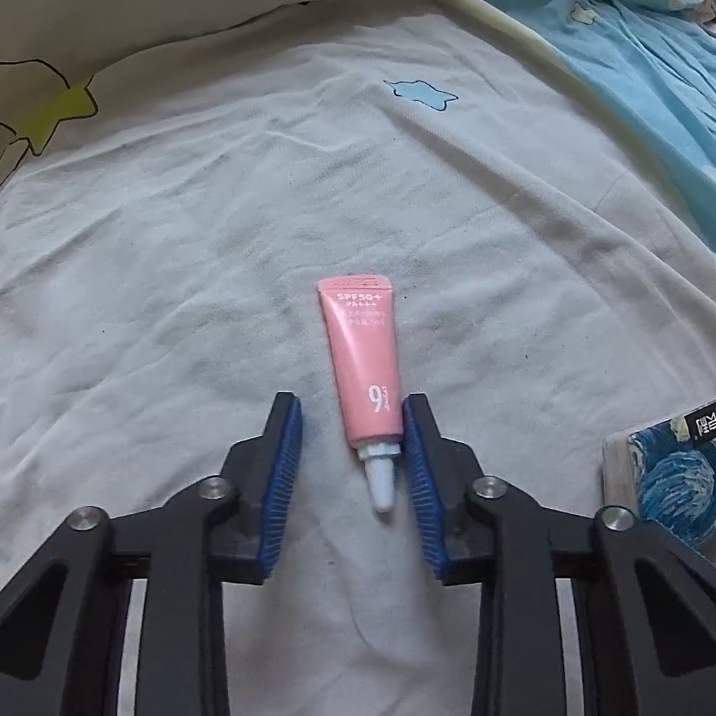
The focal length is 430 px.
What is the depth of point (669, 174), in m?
0.157
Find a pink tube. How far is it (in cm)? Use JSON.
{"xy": [355, 302], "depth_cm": 13.3}
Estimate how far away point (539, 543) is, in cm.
6.1
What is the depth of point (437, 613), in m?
0.095
